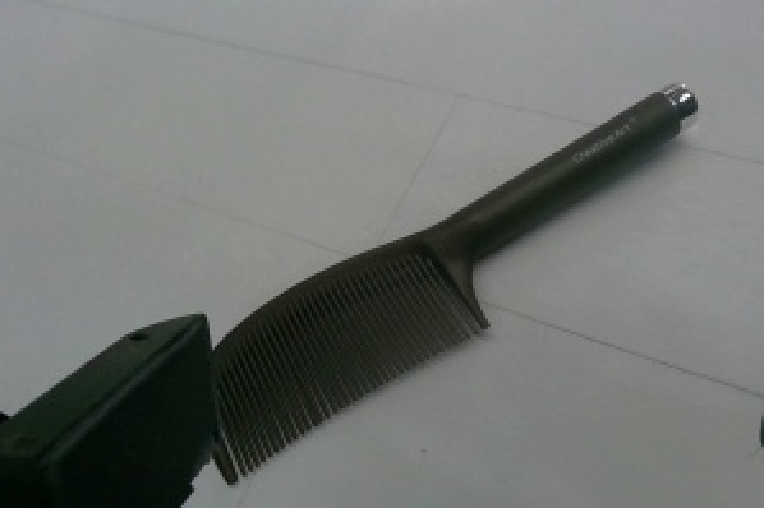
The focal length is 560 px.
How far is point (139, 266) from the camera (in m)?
0.238
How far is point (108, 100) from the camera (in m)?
0.286
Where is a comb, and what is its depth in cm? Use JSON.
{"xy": [407, 299], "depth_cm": 20.6}
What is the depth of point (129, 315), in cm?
22.7
